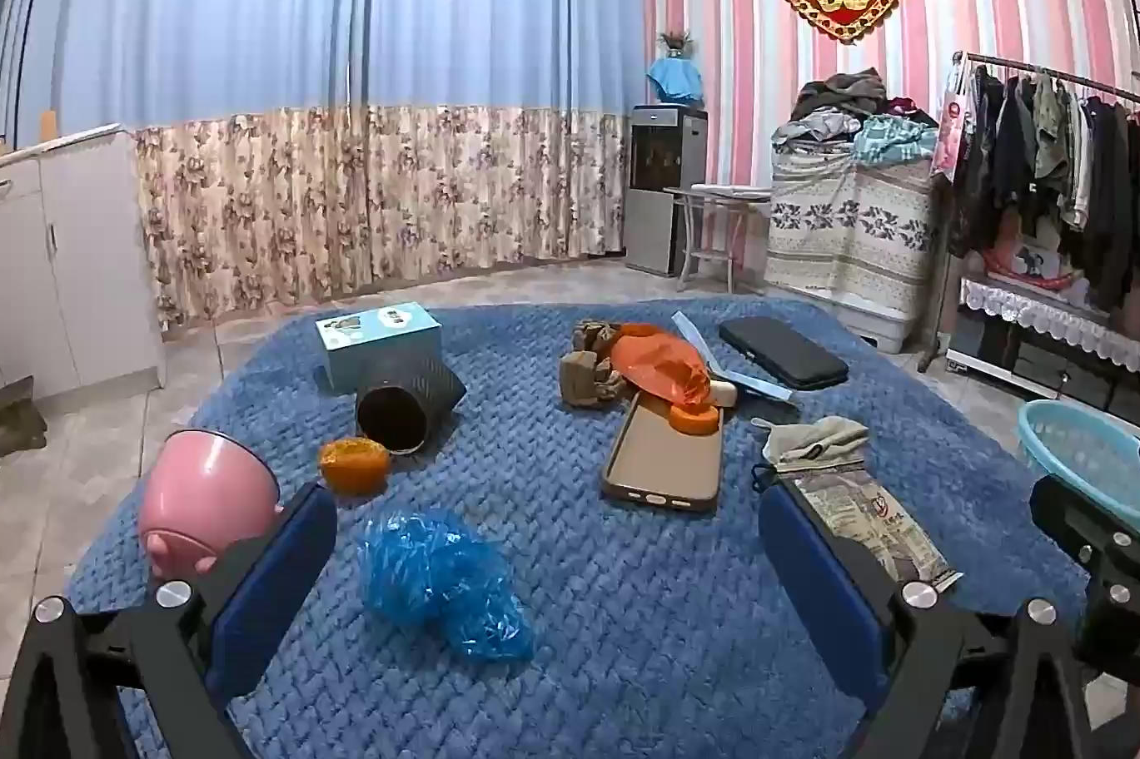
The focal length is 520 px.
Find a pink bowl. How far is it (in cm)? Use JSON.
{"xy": [207, 505], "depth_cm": 20.7}
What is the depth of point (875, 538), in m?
0.23
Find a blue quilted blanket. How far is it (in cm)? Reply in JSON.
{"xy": [628, 688], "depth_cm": 18.5}
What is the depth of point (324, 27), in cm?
191.1
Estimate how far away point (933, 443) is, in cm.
34.2
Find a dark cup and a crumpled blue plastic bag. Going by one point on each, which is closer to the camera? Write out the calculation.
Dark cup: at (407, 409), depth: about 35.9 cm
Crumpled blue plastic bag: at (445, 584), depth: about 20.5 cm
Depths: 20.5 < 35.9
Closer: crumpled blue plastic bag
